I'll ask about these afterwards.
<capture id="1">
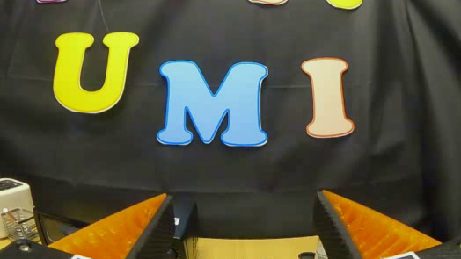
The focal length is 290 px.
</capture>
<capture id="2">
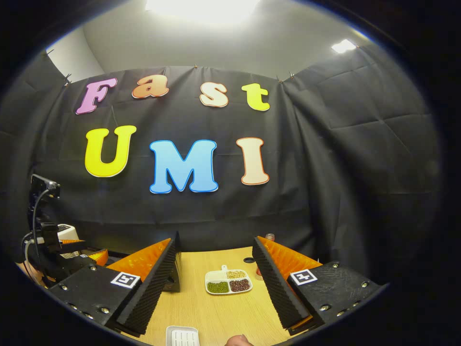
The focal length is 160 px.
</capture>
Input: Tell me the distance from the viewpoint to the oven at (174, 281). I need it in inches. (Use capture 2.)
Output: Roughly 12.4 inches.
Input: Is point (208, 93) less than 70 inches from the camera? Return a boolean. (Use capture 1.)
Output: True
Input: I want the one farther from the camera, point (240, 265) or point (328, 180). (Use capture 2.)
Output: Point (328, 180).
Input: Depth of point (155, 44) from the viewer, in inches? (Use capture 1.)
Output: Roughly 32.7 inches.
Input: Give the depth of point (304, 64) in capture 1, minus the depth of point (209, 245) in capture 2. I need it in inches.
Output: 6.6 inches.
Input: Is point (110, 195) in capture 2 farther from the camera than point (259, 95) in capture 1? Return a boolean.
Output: False
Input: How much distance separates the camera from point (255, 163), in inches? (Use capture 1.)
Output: Roughly 32.8 inches.
